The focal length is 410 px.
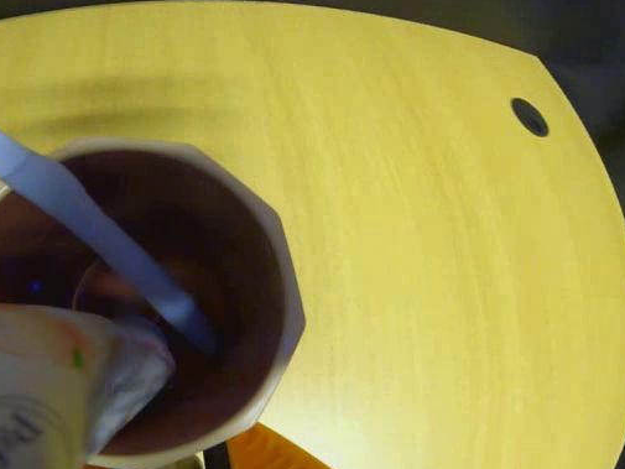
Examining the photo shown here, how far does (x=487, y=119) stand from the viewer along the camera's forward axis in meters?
0.334

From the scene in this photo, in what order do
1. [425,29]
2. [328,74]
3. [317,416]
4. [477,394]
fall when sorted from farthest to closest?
[425,29], [328,74], [477,394], [317,416]

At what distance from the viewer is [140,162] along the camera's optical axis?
0.078 metres

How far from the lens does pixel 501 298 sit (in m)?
0.260

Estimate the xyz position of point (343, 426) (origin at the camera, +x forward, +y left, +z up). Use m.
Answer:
(0.195, -0.025, -0.115)

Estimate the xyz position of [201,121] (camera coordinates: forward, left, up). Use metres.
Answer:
(0.237, 0.067, 0.082)

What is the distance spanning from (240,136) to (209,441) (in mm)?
211

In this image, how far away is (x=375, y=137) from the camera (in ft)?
0.904

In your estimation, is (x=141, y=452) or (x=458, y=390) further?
(x=458, y=390)

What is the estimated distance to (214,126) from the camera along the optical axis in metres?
0.238

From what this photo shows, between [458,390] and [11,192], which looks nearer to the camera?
[11,192]

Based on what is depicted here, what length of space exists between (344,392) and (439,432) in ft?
0.255

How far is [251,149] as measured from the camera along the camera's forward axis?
0.240m

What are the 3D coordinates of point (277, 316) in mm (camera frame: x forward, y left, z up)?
(79, 6, -19)

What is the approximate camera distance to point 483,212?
0.283 metres

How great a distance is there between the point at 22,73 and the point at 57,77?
31mm

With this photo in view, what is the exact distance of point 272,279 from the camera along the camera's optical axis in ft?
0.269

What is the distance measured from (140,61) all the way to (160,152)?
0.225 m

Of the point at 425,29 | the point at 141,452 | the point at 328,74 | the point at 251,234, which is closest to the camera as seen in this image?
the point at 141,452

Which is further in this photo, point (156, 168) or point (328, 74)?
point (328, 74)

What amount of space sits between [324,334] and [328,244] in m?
0.058

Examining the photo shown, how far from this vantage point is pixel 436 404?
216 millimetres

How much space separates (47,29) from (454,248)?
36.4cm
